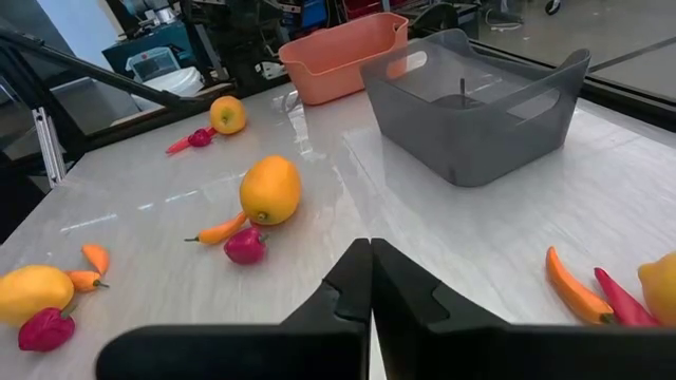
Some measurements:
Lining the jaws up with the dark grey bin located at (475, 110) requires a translation of 3.5 in right and 0.9 in up.
The left/right displacement of the fruit located at (270, 189) relative to the tool tip is 2.8 in left.
To be level with the fruit located at (270, 189), the gripper must still advance 7.6 in.
The approach depth from the fingertips to the dark grey bin located at (475, 110) is about 6.2 in.
